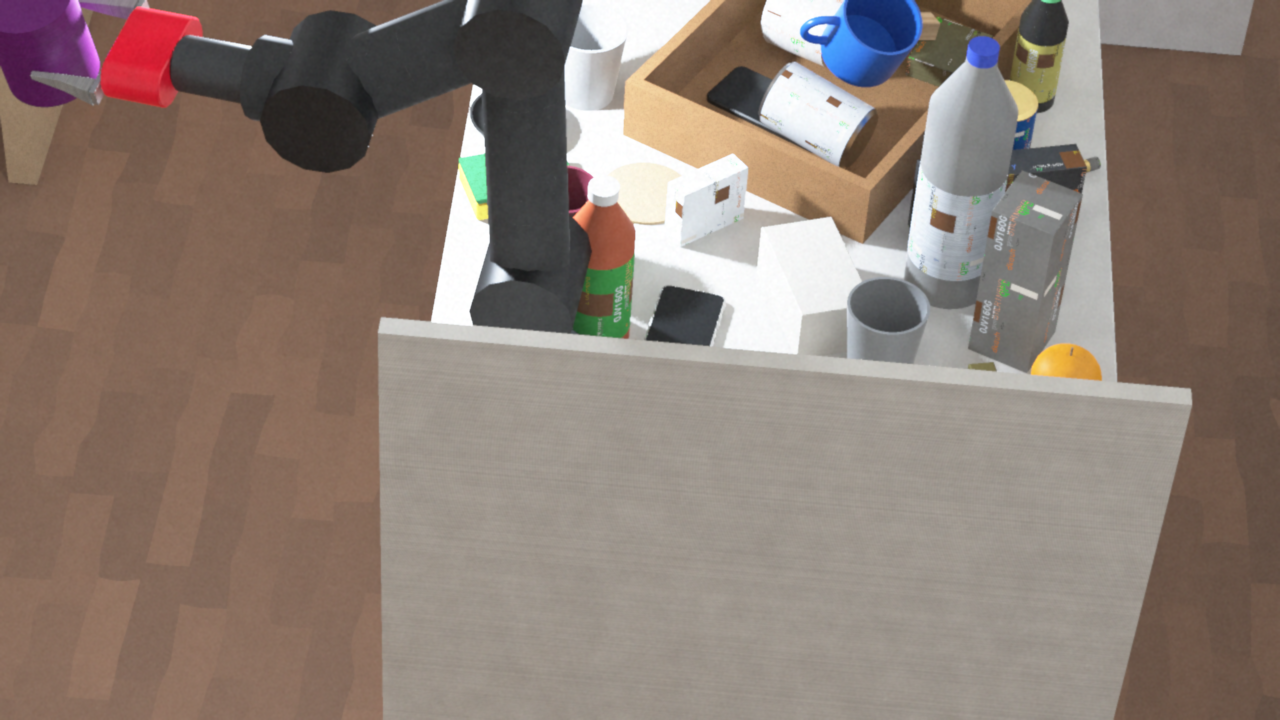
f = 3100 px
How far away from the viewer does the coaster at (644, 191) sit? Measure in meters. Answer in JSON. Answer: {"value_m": 3.29}
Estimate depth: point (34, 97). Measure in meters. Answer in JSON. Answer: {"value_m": 2.87}
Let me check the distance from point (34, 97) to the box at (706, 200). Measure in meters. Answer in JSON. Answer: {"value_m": 0.72}
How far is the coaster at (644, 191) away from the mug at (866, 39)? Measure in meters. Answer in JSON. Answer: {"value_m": 0.31}
